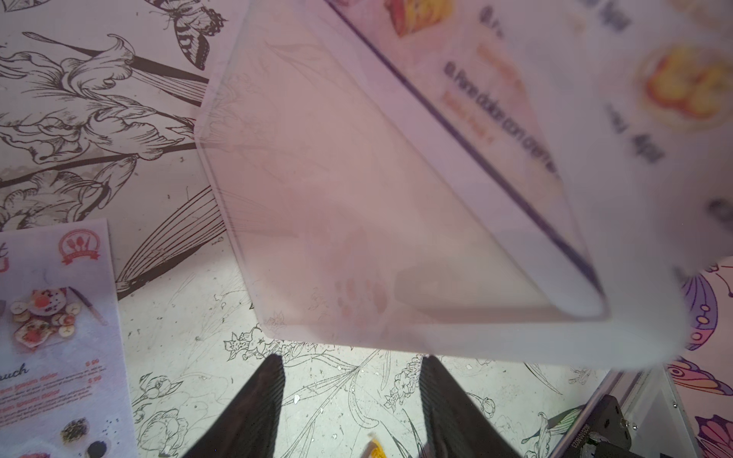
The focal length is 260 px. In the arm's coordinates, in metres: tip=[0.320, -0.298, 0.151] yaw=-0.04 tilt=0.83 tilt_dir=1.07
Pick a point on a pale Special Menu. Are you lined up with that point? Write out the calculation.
Pale Special Menu: pixel (65, 395)
Going straight down, the gripper lands at: (295, 335)
Gap right in the image ≈ -0.130 m
Gap up in the image ≈ -0.031 m
Image right, in the arm's axes = (cos(yaw), sin(yaw)) = (cos(-0.04), sin(-0.04)) = (0.999, -0.040)
Image up, in the arm's axes = (-sin(yaw), cos(yaw)) = (0.040, 0.999)
Move = gap right × image right + gap up × image up = -0.130 × (0.999, -0.040) + (-0.031) × (0.040, 0.999) = (-0.131, -0.026) m
New position = tip + move = (0.320, -0.298) + (-0.131, -0.026) = (0.189, -0.324) m
Distance to move = √((-0.131)² + (-0.026)²) = 0.134 m
Lined up (within 0.02 m)? 0.134 ≥ 0.02, so no
